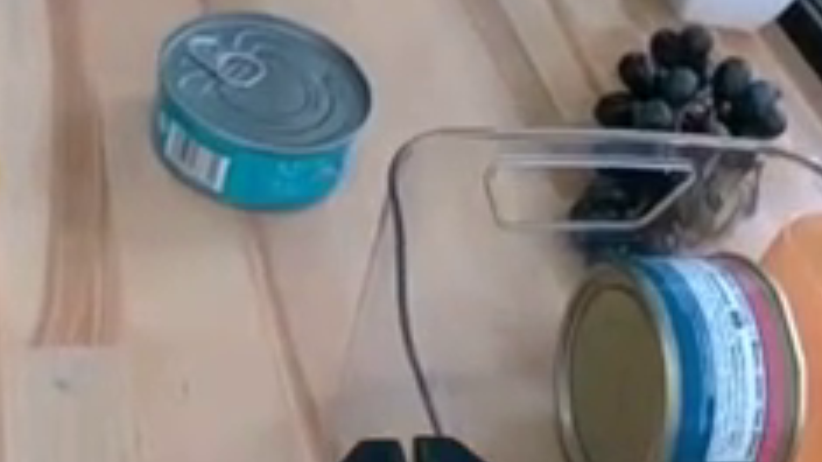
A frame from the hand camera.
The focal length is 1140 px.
Quick one: the tin at (x=264, y=89) wider than 20cm? Return JSON.
=> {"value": false}
answer left or right: which way must the tin at (x=264, y=89) move to be horizontally centred in the image? Return JSON.
=> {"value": "right"}
